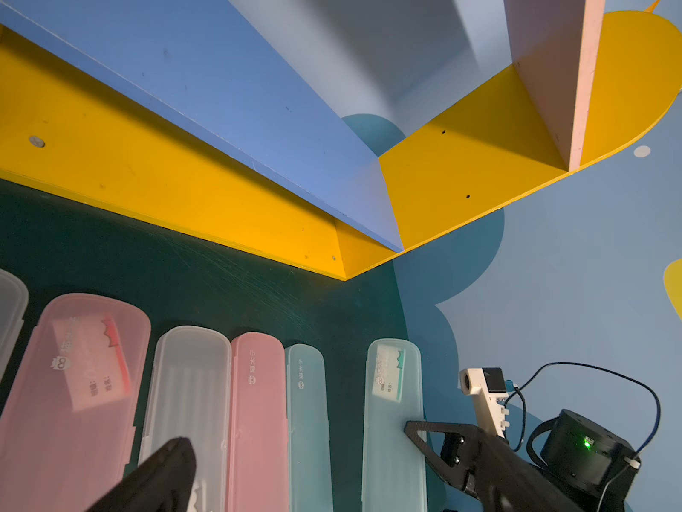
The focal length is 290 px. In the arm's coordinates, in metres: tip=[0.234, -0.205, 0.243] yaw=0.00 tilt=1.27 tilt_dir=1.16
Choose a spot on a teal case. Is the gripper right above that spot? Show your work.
Teal case: at (311, 486)
Where the gripper would land: (100, 467)
Gap right in the picture ≈ 0.229 m
Gap up in the picture ≈ -0.010 m
Picture right, in the arm's axes = (cos(yaw), sin(yaw)) = (cos(0.00), sin(0.00)) = (1.000, 0.000)
Picture up, in the arm's axes = (-sin(yaw), cos(yaw)) = (0.000, 1.000)
Move = gap right · picture right + gap up · picture up = 0.229 · (1.000, 0.000) + (-0.010) · (0.000, 1.000) = (0.229, -0.010) m
Target = tip + move = (0.234, -0.205) + (0.229, -0.010) = (0.463, -0.215) m
Distance to move = √(0.229² + (-0.010)²) = 0.229 m
Lined up (within 0.02 m)? 0.229 ≥ 0.02, so no
